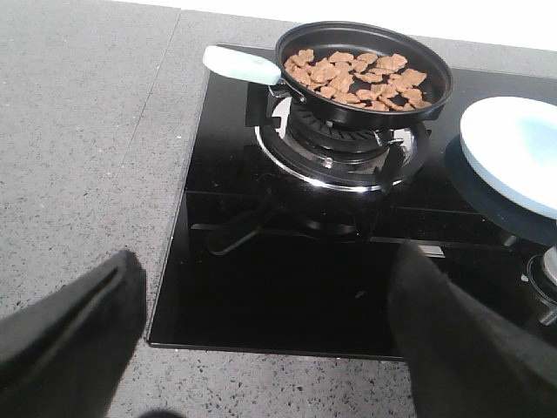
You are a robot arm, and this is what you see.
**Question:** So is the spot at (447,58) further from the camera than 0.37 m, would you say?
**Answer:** Yes.

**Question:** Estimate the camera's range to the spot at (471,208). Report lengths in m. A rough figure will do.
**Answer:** Around 0.40 m.

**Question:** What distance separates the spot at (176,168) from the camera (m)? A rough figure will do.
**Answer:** Around 0.40 m.

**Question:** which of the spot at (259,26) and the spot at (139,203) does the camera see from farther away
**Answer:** The spot at (259,26).

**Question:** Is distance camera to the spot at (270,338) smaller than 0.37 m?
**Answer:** Yes.

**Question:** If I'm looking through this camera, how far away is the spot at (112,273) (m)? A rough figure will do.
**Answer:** Around 0.09 m.

